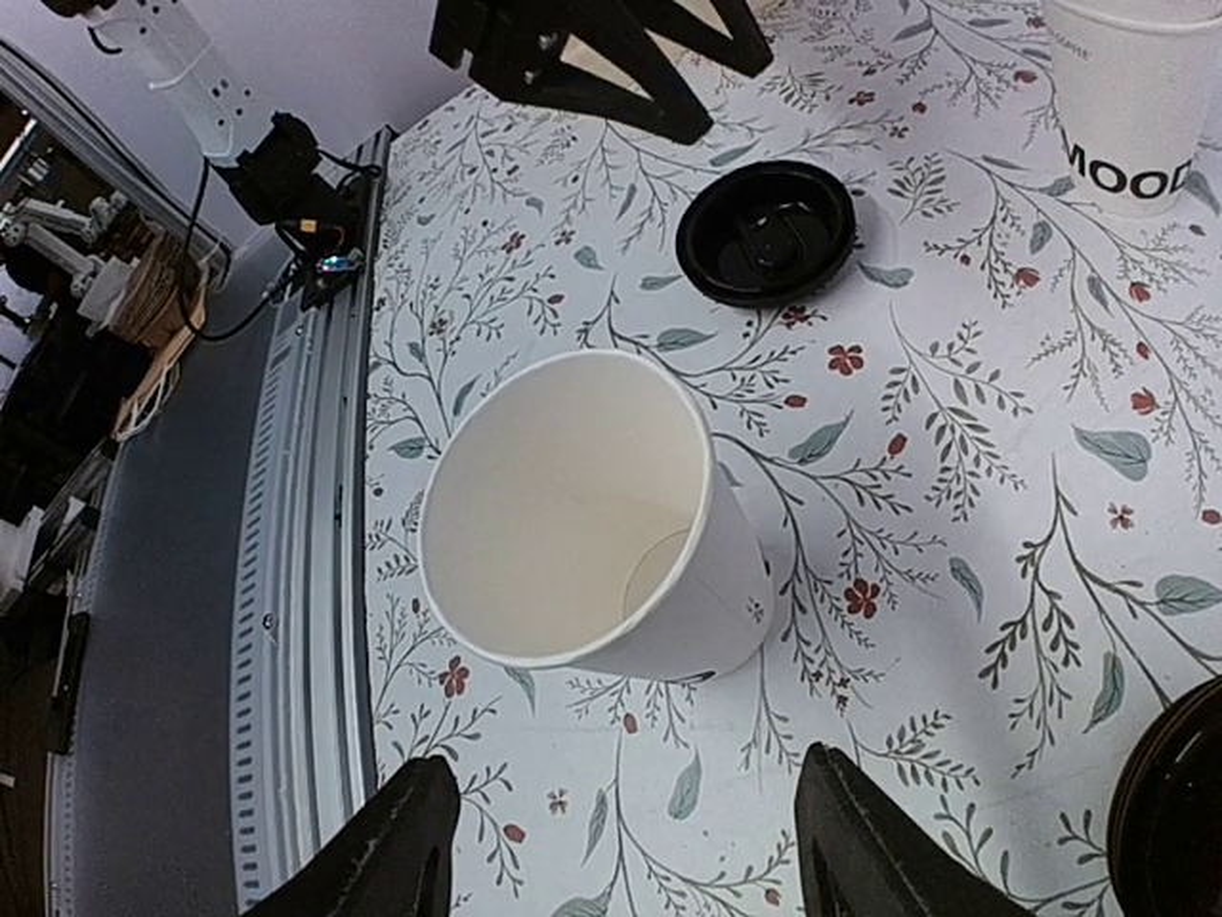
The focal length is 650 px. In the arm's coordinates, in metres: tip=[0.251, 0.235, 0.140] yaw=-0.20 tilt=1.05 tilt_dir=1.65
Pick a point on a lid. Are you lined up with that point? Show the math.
Lid: pixel (766, 234)
Going straight down, the gripper lands at: (797, 787)
Offset right in the image ≈ 0.025 m, after correcting for the viewing angle (in raw pixels, the point is left of the landing spot)
Offset up in the image ≈ 0.253 m
Image right, in the arm's axes = (cos(yaw), sin(yaw)) = (cos(-0.20), sin(-0.20)) = (0.980, -0.199)
Image up, in the arm's axes = (-sin(yaw), cos(yaw)) = (0.199, 0.980)
Move = offset right * image right + offset up * image up = 0.025 * (0.980, -0.199) + 0.253 * (0.199, 0.980) = (0.075, 0.243) m
Goal = tip + move = (0.251, 0.235) + (0.075, 0.243) = (0.326, 0.478) m
Distance to move = sqrt(0.075^2 + 0.243^2) = 0.254 m
Lined up (within 0.02 m)? 0.254 >= 0.02, so no
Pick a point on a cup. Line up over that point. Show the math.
Cup: pixel (587, 543)
Going straight down, the gripper lands at: (797, 787)
Offset right in the image ≈ -0.059 m
Offset up in the image ≈ 0.091 m
Image right, in the arm's axes = (cos(yaw), sin(yaw)) = (cos(-0.20), sin(-0.20)) = (0.980, -0.199)
Image up, in the arm's axes = (-sin(yaw), cos(yaw)) = (0.199, 0.980)
Move = offset right * image right + offset up * image up = -0.059 * (0.980, -0.199) + 0.091 * (0.199, 0.980) = (-0.040, 0.101) m
Goal = tip + move = (0.251, 0.235) + (-0.040, 0.101) = (0.211, 0.336) m
Distance to move = sqrt((-0.040)^2 + 0.101^2) = 0.109 m
Lined up before moving (within 0.02 m)? 0.109 >= 0.02, so no
